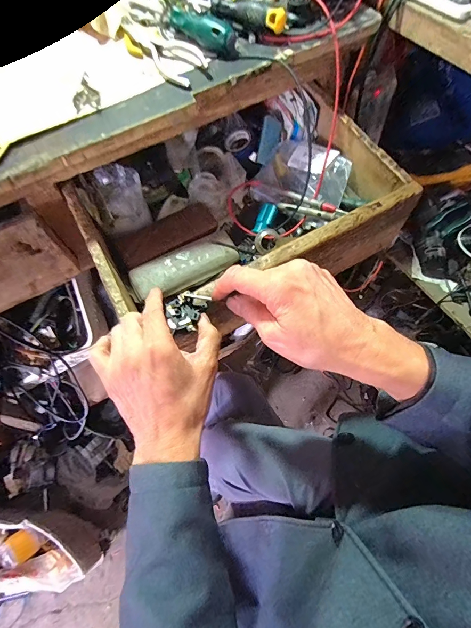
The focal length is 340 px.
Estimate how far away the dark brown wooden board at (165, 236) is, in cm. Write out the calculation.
Edge pixels: (119, 256), (212, 214)
Real span across the line of sight ~ 14.6 cm
Span in the image = sqrt((212 - 119)**2 + (256 - 214)**2) = 102 px
Distance from the camera = focal length * real span / span in the image = 340 * 14.6 / 102 = 48.7 cm
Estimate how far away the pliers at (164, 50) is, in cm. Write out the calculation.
Edge pixels: (121, 28), (207, 68)
Real span across the line of sight ~ 11.6 cm
Span in the image = sqrt((207 - 121)**2 + (68 - 28)**2) = 95 px
Distance from the camera = focal length * real span / span in the image = 340 * 11.6 / 95 = 41.5 cm
